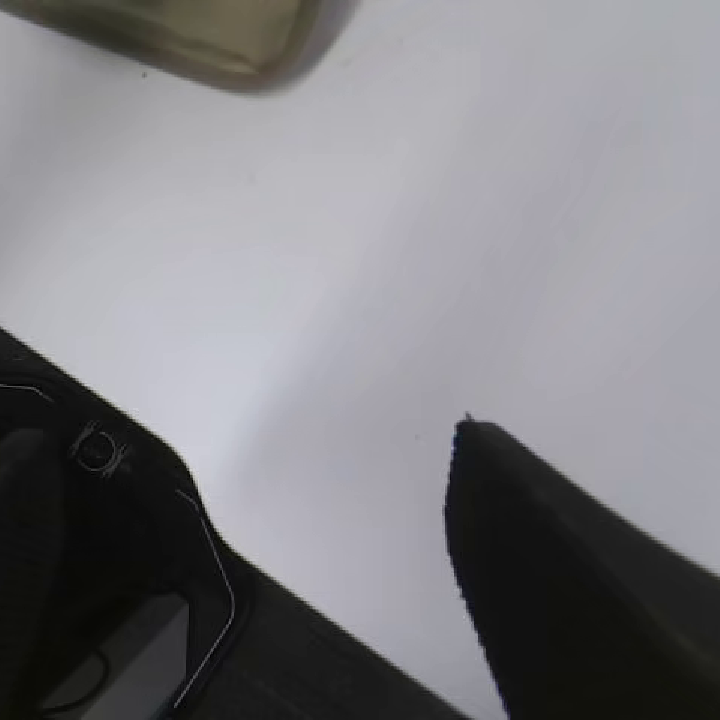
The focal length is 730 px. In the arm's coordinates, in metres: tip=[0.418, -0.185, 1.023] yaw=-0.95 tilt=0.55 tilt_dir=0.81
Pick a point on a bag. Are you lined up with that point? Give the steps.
Bag: at (186, 38)
Where the gripper would land: (302, 437)
Offset right in the picture ≈ -0.058 m
Offset up in the picture ≈ 0.208 m
Picture right, in the arm's axes = (cos(yaw), sin(yaw)) = (cos(-0.95), sin(-0.95)) = (0.582, -0.813)
Picture up, in the arm's axes = (-sin(yaw), cos(yaw)) = (0.813, 0.582)
Move = offset right · picture right + offset up · picture up = -0.058 · (0.582, -0.813) + 0.208 · (0.813, 0.582) = (0.135, 0.168) m
Goal = tip + move = (0.418, -0.185) + (0.135, 0.168) = (0.553, -0.017) m
Distance to move = √(0.135² + 0.168²) = 0.216 m
Lined up (within 0.02 m)? 0.216 ≥ 0.02, so no
